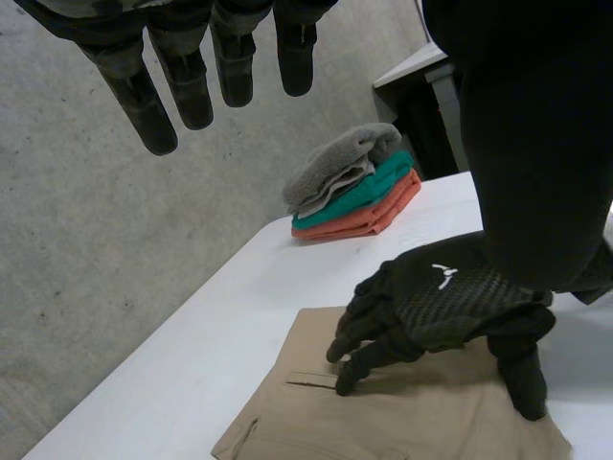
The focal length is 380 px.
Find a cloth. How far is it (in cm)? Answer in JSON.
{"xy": [369, 220], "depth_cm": 63.9}
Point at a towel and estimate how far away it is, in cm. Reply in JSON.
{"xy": [374, 189], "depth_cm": 64.6}
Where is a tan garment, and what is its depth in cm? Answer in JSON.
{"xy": [442, 406], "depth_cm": 28.9}
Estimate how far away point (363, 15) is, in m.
1.76
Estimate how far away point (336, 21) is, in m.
1.53
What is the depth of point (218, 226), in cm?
90.8
